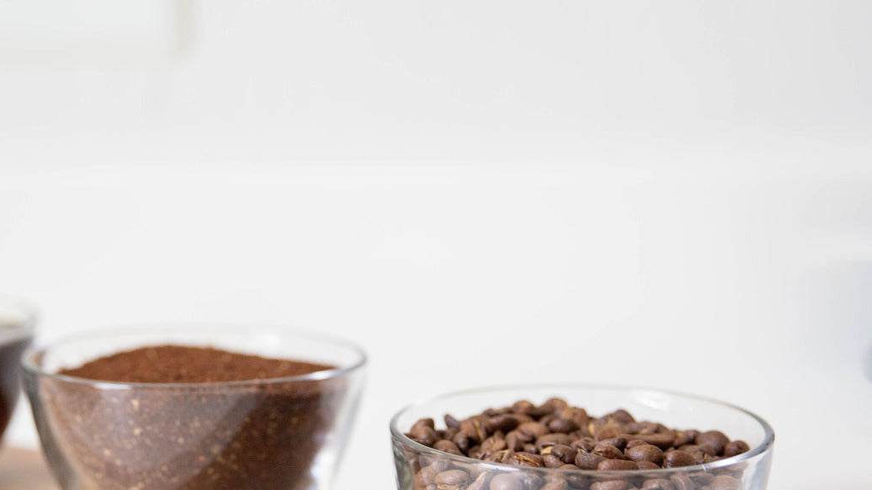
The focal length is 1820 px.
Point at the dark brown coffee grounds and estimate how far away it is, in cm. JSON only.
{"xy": [194, 430], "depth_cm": 53.3}
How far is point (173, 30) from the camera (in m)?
0.717
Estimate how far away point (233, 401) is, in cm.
53.1
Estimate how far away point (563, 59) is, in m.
0.639
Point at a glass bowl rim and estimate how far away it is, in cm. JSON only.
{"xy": [585, 472], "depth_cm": 45.7}
